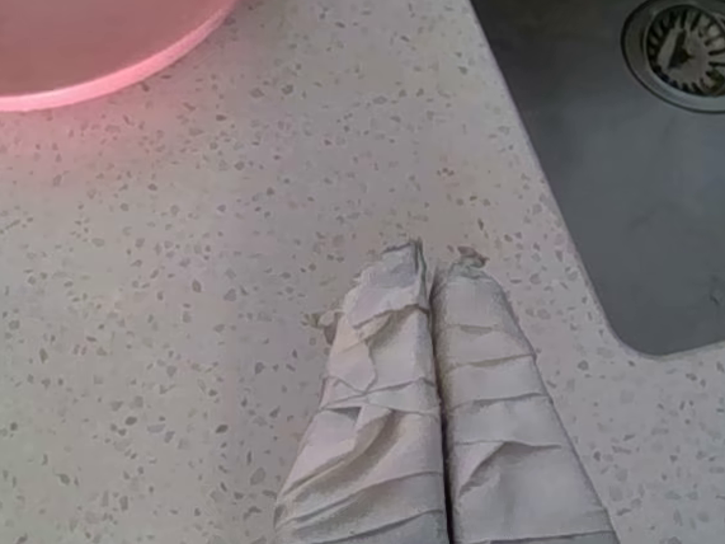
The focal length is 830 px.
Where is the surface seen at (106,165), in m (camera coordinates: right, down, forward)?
(-0.099, -0.041, 0.317)

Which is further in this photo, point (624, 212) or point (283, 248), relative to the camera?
point (624, 212)

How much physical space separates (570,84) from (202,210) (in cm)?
40.4

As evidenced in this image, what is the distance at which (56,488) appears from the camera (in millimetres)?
256

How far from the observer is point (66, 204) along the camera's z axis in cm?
30.8

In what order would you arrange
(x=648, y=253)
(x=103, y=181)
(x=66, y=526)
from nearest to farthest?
(x=66, y=526) < (x=103, y=181) < (x=648, y=253)

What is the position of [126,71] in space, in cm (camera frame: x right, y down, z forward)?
(-8.6, -7.3, 30.1)

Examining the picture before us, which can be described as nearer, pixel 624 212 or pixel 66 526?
pixel 66 526

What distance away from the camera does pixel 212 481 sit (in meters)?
0.26

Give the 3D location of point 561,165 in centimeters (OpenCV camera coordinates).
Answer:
(14.1, -7.5, 59.4)

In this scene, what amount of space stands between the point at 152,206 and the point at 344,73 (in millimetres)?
97

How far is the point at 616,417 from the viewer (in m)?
0.27

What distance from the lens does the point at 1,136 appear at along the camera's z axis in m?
0.32

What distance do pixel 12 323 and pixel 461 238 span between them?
0.533 feet

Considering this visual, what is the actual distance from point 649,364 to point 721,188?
34.4cm

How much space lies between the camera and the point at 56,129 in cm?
32.5

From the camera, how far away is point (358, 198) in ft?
1.02

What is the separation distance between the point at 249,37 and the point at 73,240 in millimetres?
116

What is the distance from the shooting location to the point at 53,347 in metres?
0.28

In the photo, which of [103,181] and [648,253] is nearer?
[103,181]

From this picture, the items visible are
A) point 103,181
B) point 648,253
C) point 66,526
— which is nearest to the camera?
point 66,526

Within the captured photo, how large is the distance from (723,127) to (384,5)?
1.156ft

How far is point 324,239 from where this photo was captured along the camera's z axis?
0.30 m
